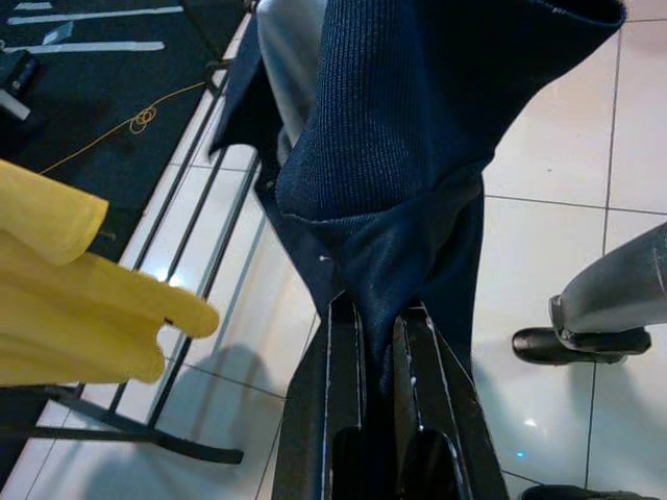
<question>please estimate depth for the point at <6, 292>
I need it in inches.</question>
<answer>I'd say 18.8 in.</answer>
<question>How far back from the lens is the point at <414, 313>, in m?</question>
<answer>I'd estimate 0.085 m.</answer>
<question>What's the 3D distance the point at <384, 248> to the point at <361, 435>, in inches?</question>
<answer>About 1.5 in apart.</answer>
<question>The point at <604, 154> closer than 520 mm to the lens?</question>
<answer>no</answer>
